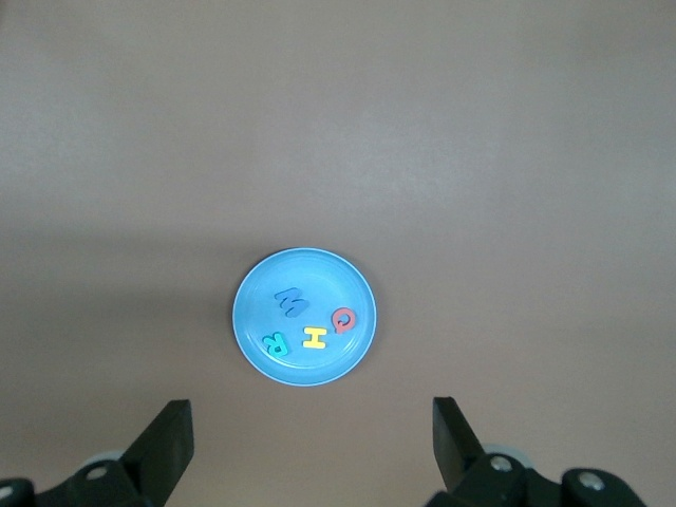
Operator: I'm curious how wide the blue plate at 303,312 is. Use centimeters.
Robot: around 19.6 cm
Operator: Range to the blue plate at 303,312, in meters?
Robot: around 0.579 m
